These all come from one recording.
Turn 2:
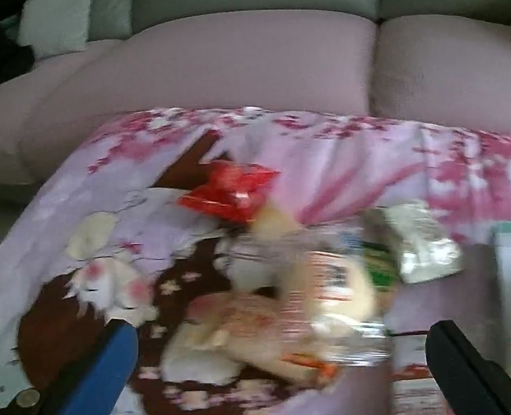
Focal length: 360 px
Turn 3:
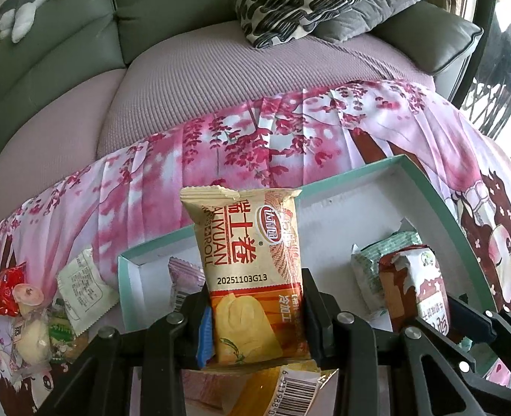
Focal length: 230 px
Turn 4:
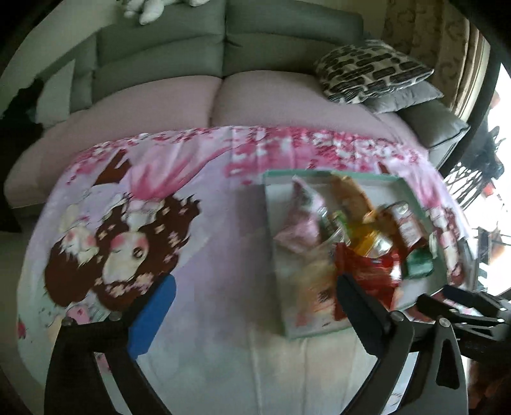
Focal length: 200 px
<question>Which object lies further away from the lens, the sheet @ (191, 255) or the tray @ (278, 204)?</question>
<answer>the tray</answer>
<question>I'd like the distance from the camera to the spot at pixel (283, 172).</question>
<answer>around 294 mm</answer>
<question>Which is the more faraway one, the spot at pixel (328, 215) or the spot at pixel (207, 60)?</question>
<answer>the spot at pixel (207, 60)</answer>
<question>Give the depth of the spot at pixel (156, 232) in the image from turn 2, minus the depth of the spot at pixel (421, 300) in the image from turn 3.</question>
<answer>230 mm</answer>
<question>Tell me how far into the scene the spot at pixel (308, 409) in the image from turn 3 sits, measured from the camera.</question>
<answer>around 91 mm</answer>
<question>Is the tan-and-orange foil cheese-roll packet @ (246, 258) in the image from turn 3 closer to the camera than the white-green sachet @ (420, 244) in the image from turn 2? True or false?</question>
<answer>true</answer>
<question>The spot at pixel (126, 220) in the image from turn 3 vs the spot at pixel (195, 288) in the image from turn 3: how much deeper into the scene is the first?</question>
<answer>around 80 mm</answer>
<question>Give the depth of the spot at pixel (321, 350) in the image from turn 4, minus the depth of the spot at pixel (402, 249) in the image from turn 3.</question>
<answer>61 mm</answer>
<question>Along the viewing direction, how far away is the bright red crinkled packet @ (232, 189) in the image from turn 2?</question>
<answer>around 299 mm</answer>
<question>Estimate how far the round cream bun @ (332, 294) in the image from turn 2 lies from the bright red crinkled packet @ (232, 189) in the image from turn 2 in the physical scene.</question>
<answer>around 135 mm</answer>
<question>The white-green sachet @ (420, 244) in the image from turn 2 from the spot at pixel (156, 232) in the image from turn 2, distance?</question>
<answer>around 235 mm</answer>
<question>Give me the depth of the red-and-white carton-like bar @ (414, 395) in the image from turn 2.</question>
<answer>around 181 mm</answer>
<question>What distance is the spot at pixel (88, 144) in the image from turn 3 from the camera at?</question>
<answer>around 378 mm</answer>
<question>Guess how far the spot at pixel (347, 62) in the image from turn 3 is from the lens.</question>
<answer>around 365 mm</answer>
